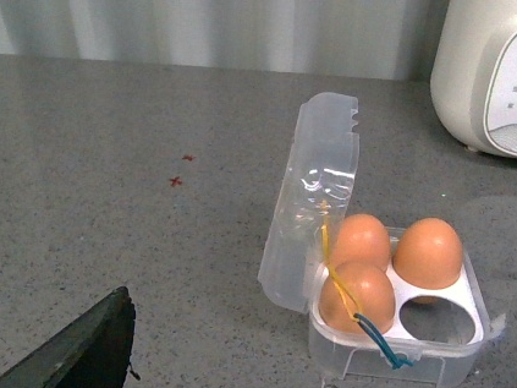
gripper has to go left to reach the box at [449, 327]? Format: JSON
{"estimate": false}

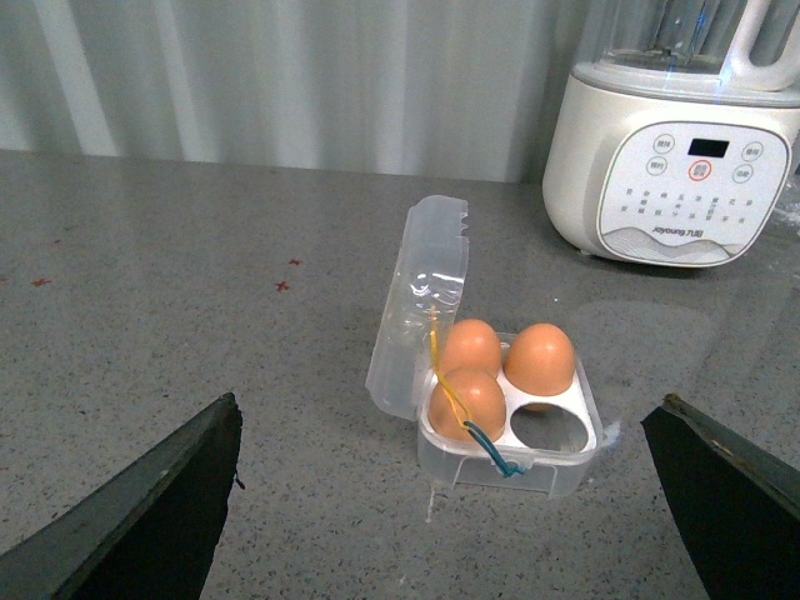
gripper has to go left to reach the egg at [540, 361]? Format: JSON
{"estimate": false}

